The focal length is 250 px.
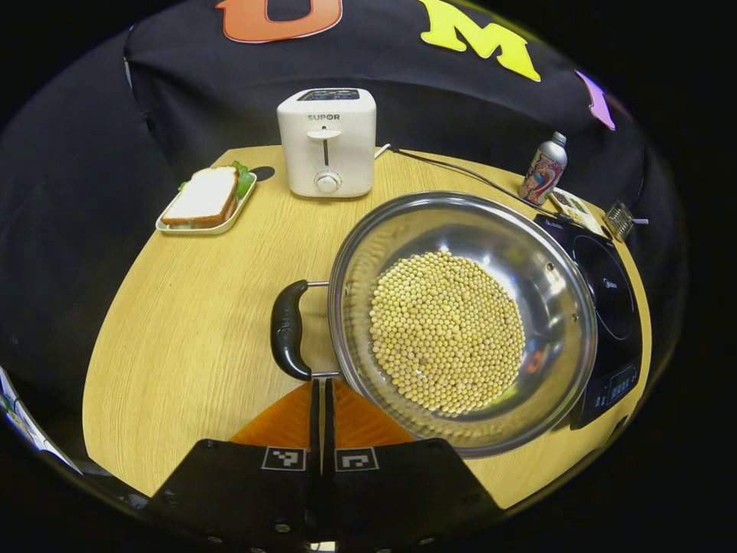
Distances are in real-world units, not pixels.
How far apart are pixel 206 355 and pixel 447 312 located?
9.49 inches

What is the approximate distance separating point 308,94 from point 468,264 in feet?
1.182

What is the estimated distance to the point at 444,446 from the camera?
0.066 meters

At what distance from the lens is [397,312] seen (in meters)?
0.231

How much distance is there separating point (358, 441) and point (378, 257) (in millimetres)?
182

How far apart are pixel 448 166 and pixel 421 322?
0.382 metres

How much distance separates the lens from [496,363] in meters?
0.208

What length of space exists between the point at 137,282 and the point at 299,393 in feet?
0.931

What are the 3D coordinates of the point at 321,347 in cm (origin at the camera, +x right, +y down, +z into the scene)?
(-4.1, 7.3, 20.9)

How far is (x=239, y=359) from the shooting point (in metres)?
0.189

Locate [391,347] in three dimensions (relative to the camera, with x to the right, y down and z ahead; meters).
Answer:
(0.022, 0.071, 0.211)

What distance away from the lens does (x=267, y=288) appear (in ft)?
0.778

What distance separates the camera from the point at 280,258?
0.857 ft

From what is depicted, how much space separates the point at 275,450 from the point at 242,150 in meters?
0.601

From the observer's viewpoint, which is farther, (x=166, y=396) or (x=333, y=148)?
(x=333, y=148)

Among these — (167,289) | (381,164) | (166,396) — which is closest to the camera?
(166,396)

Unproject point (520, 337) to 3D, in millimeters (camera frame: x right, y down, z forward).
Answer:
(170, 73, 225)

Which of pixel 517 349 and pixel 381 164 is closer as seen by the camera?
pixel 517 349

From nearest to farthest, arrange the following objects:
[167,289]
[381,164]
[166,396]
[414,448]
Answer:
[414,448] < [166,396] < [167,289] < [381,164]

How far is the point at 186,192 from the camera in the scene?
0.263 m

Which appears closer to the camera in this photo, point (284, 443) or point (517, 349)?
point (284, 443)

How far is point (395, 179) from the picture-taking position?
381 mm

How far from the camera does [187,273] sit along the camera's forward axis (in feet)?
0.764
